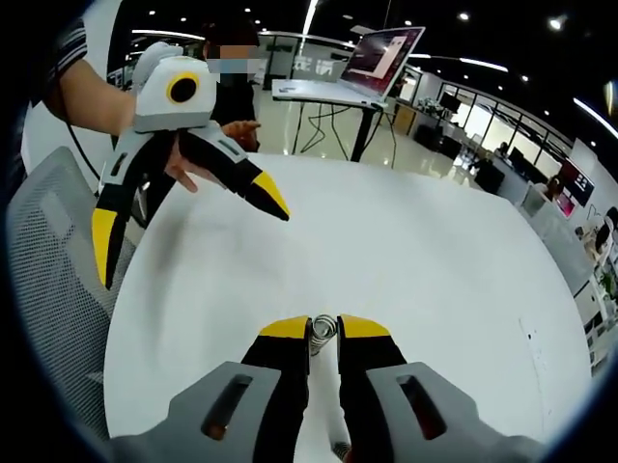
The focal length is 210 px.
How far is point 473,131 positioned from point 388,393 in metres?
5.842

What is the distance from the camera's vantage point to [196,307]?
0.525 ft

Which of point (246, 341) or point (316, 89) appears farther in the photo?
point (316, 89)

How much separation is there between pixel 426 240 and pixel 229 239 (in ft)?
0.951

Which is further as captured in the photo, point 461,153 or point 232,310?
point 461,153

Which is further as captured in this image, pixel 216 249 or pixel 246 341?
pixel 216 249

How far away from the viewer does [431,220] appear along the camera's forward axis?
1.136ft

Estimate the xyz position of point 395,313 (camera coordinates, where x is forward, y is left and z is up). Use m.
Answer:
(0.194, -0.084, -0.092)

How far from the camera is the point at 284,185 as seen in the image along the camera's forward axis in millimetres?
337

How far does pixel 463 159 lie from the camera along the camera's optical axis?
391.8 centimetres

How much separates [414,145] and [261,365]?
5.159m

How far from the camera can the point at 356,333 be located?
0.086 metres

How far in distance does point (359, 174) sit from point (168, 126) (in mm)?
372

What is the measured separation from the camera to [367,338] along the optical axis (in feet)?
0.263

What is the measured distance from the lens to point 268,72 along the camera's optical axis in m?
4.039

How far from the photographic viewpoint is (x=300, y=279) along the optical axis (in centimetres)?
21.0

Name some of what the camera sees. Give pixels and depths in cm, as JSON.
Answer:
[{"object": "spring", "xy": [325, 327], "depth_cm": 11.9}]

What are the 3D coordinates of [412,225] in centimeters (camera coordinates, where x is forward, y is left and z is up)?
(32.0, -16.2, 0.5)
